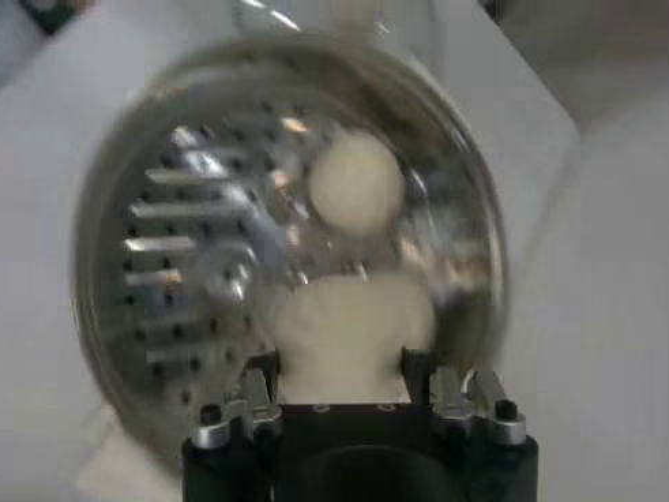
Prompt: Is the spot at (51, 315) nearer the camera than the perforated tray at pixel (176, 258) is? Return JSON.
Response: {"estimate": false}

Prompt: What's the depth of the spot at (598, 258) in this frame (mm)? Return JSON.
Response: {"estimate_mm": 570}

Prompt: Which one is farther, camera-wise: the spot at (641, 101) or the spot at (215, 302)? Return JSON.
Response: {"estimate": "spot at (641, 101)"}

Prompt: In this image, which is closer: the spot at (552, 397) or the spot at (141, 405)? Return JSON.
Response: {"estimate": "spot at (141, 405)"}

